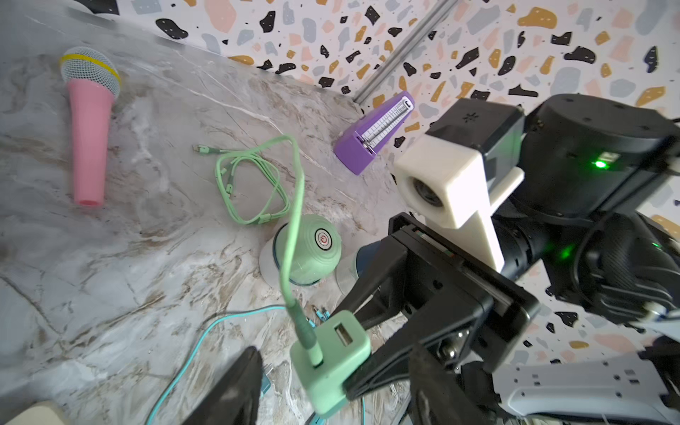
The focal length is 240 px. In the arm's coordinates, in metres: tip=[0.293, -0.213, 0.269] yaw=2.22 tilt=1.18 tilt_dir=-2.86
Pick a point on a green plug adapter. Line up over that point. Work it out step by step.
Green plug adapter: pixel (343, 340)
Going straight down, the gripper lands at: (290, 361)
Offset right in the picture: about 0.022 m
Offset up in the picture: about 0.009 m
Picture right, in the arm's axes = (cos(yaw), sin(yaw)) = (cos(2.22), sin(2.22)) = (-0.605, 0.797)
Picture up, in the arm's axes = (-sin(yaw), cos(yaw)) = (-0.797, -0.605)
Move = offset right * picture right + offset up * picture up = 0.022 * (-0.605, 0.797) + 0.009 * (-0.797, -0.605) = (-0.020, 0.012) m
New position = tip + move = (0.293, -0.213) + (-0.020, 0.012) = (0.273, -0.201) m
Length of the move = sqrt((-0.020)^2 + 0.012^2) = 0.023 m
Lined up already (within 0.02 m)? 0.023 >= 0.02, so no
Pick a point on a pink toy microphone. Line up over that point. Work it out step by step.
Pink toy microphone: pixel (90, 77)
Going straight down, the gripper lands at: (290, 361)
Offset right in the picture: about -0.183 m
Offset up in the picture: about 0.258 m
Picture right, in the arm's axes = (cos(yaw), sin(yaw)) = (cos(2.22), sin(2.22)) = (-0.605, 0.797)
Picture up, in the arm's axes = (-sin(yaw), cos(yaw)) = (-0.797, -0.605)
Move = offset right * picture right + offset up * picture up = -0.183 * (-0.605, 0.797) + 0.258 * (-0.797, -0.605) = (-0.095, -0.302) m
New position = tip + move = (0.293, -0.213) + (-0.095, -0.302) = (0.198, -0.515) m
Length of the move = sqrt((-0.095)^2 + (-0.302)^2) = 0.317 m
Lined up already (within 0.02 m)? 0.317 >= 0.02, so no
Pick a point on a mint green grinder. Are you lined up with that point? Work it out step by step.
Mint green grinder: pixel (319, 244)
Going straight down, the gripper lands at: (290, 361)
Offset right in the picture: about 0.092 m
Offset up in the picture: about 0.133 m
Picture right, in the arm's axes = (cos(yaw), sin(yaw)) = (cos(2.22), sin(2.22)) = (-0.605, 0.797)
Picture up, in the arm's axes = (-sin(yaw), cos(yaw)) = (-0.797, -0.605)
Move = offset right * picture right + offset up * picture up = 0.092 * (-0.605, 0.797) + 0.133 * (-0.797, -0.605) = (-0.162, -0.007) m
New position = tip + move = (0.293, -0.213) + (-0.162, -0.007) = (0.131, -0.220) m
Length of the move = sqrt((-0.162)^2 + (-0.007)^2) = 0.162 m
Lined up (within 0.02 m)? 0.162 >= 0.02, so no
